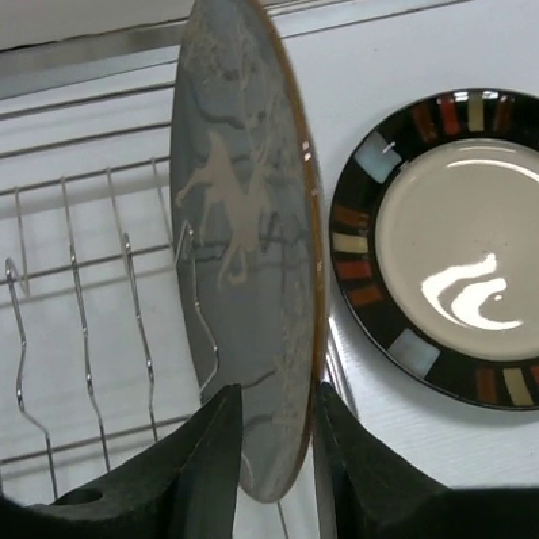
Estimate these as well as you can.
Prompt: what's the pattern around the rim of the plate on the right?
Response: The dark rim has coloured blocks in reddish-brown, cream and pale grey-blue.

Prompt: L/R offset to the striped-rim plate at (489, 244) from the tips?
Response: Right 13.8 cm.

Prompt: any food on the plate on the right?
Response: No, it's empty.

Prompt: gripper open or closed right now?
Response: It's partly open, with the lower part of the upright grey plate between its fingers.

